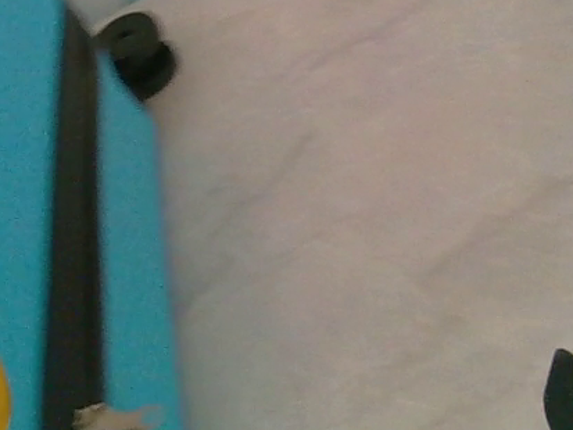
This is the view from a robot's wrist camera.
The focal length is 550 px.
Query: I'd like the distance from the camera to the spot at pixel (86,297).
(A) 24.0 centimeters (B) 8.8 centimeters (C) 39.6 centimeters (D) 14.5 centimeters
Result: (A) 24.0 centimeters
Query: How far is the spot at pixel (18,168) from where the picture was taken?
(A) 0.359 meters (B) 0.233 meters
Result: (B) 0.233 meters
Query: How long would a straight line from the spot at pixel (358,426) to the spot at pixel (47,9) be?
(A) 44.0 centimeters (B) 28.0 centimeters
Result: (B) 28.0 centimeters
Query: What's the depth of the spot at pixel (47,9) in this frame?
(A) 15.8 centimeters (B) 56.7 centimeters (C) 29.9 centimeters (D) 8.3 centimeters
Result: (C) 29.9 centimeters
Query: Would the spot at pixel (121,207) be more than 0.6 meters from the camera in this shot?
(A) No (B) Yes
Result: (A) No
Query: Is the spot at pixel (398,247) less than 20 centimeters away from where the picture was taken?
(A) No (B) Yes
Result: (A) No
